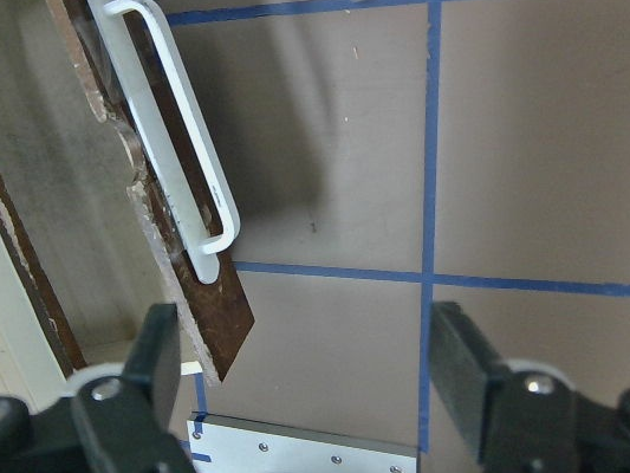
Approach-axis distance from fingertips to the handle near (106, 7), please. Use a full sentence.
Depth-wise, along the approach, the handle near (106, 7) lies in front of the fingers by 18.3 cm.

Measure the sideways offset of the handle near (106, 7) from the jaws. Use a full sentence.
Compared with the fingertips, the handle near (106, 7) sits off to the side by 10.7 cm left.

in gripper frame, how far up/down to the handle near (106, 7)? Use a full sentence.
The up/down move of the end effector in its own frame that lines it up with the handle near (106, 7) is 10.8 cm up.

